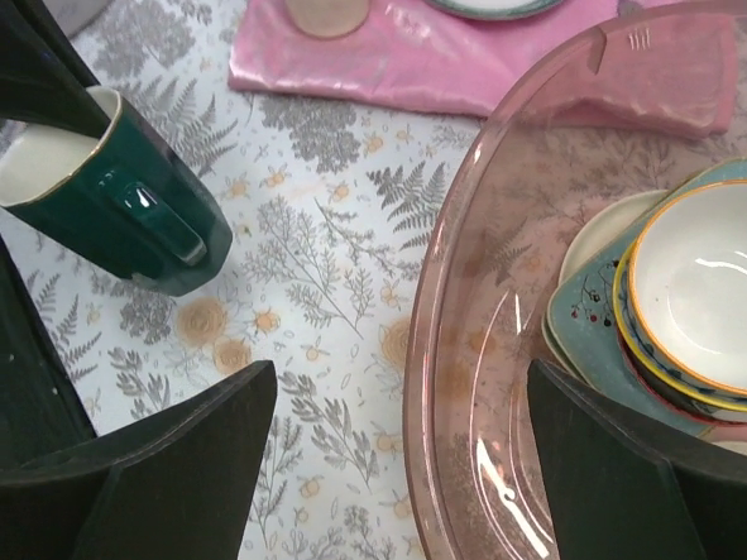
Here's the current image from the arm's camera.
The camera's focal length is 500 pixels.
With respect to the yellow-rimmed bowl at (737,410), the fingertips show up on the left side of the frame.
Side of the gripper the small cream bowl at (721,258) is on (as seen in the image): right
Increasing the gripper's distance from the dark green handle requires a lateral move to the right.
Toward the yellow-rimmed bowl at (737,410), the small cream bowl at (721,258) must move in the image in this vertical direction: down.
